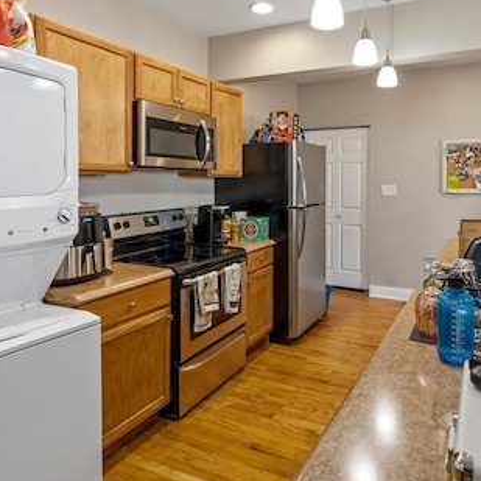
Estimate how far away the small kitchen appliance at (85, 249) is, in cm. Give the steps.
Edge pixels: (94, 204), (64, 285)
True size: about 41.5 cm
Size in pixels = sqrt((94 - 64)^2 + (285 - 204)^2) = 86 px
Focal length: about 410 px
Distance = focal length * true size / size in pixels = 410 * 41.5 / 86 = 197.8 cm
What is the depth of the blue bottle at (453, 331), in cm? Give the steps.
Edge pixels: (456, 285), (454, 367)
True size: about 21.7 cm
Size in pixels = sqrt((456 - 454)^2 + (367 - 285)^2) = 82 px
Distance = focal length * true size / size in pixels = 410 * 21.7 / 82 = 108.5 cm
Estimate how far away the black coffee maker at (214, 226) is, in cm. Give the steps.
Edge pixels: (212, 205), (212, 244)
True size: about 29.6 cm
Size in pixels = 244 - 205 = 39 px
Distance = focal length * true size / size in pixels = 410 * 29.6 / 39 = 311.2 cm
